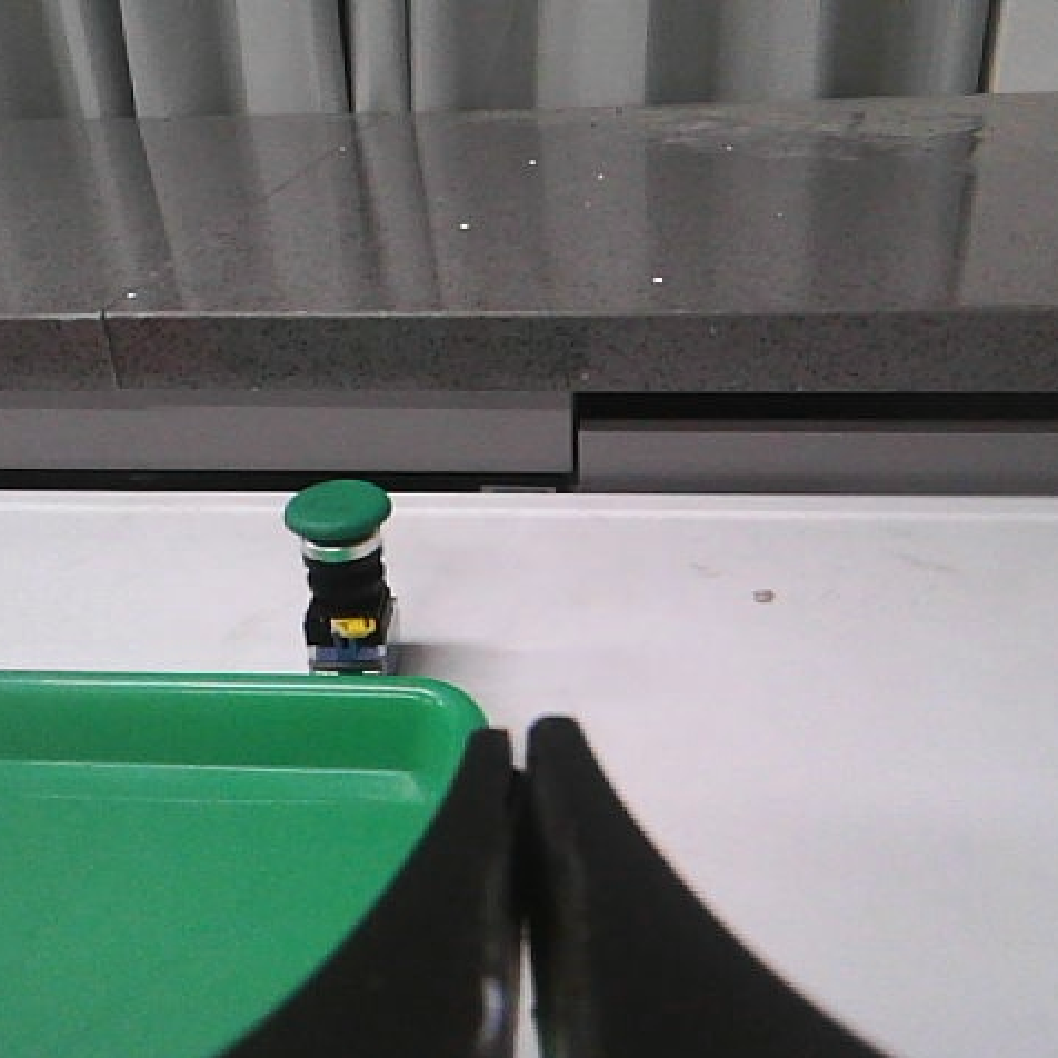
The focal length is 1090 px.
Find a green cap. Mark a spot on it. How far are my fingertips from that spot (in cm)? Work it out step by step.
Where the fingertips would meet: at (541, 808), depth ≈ 11.7 cm
Green cap: at (334, 512), depth ≈ 38.9 cm
Ahead = object depth − fingertip depth = 38.9 − 11.7 = 27.2 cm
Right of the fingertips ≈ -6.7 cm
Down from the fingertips ≈ -3.0 cm
Straight-line distance = √(ahead² + right² + down²) = √(27.2² + (-6.7)² + (-3.0)²) = 28.2 cm
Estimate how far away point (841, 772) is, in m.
0.372
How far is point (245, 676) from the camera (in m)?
0.386
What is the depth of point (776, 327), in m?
0.494
